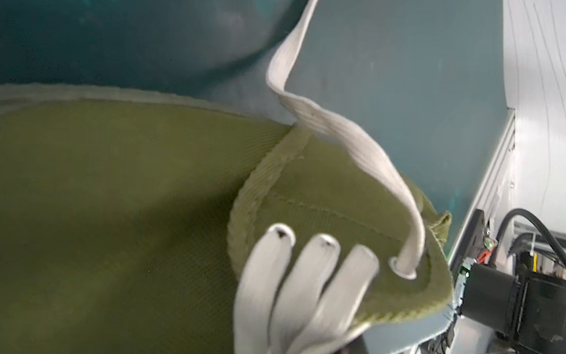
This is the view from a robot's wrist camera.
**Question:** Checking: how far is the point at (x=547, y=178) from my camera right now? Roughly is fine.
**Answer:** Roughly 57 cm.

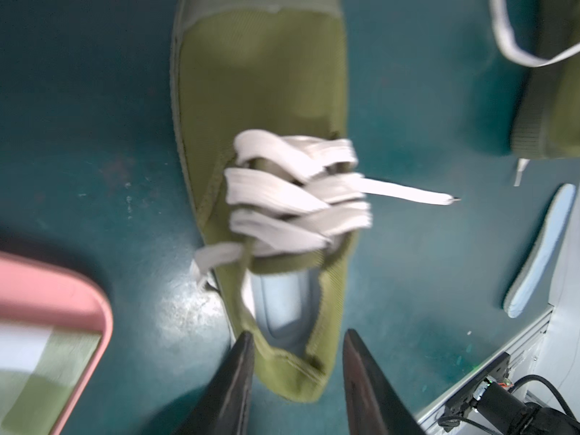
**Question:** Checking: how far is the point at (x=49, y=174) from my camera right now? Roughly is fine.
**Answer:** Roughly 12 cm.

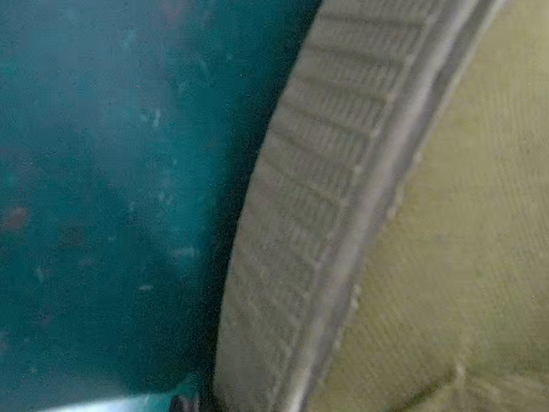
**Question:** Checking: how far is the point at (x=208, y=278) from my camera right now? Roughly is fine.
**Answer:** Roughly 9 cm.

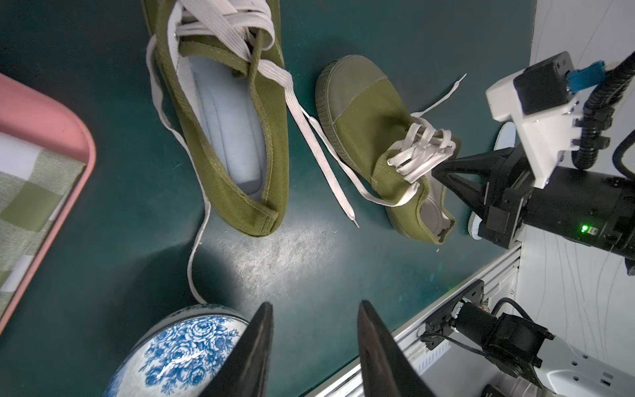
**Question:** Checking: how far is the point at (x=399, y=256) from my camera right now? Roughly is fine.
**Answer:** Roughly 36 cm.

